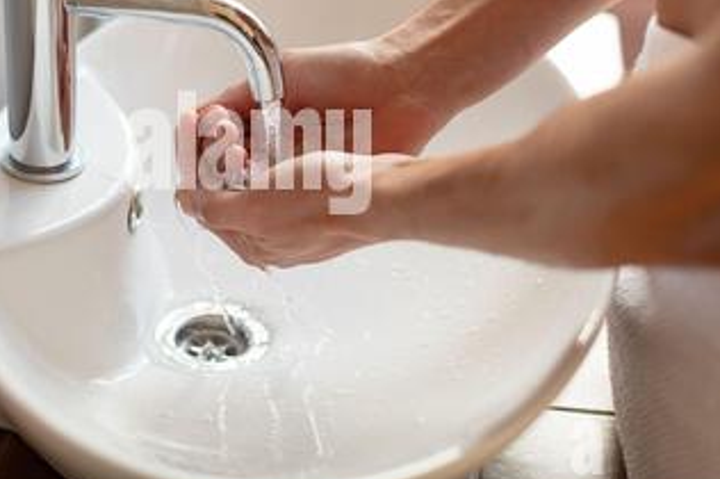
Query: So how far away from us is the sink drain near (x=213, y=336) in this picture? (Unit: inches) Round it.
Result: 49in
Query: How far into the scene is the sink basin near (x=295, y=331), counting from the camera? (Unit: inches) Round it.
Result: 49in
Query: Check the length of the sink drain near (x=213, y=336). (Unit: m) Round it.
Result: 0.07m
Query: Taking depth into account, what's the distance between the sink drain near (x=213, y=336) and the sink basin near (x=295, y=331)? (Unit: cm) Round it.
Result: 5cm
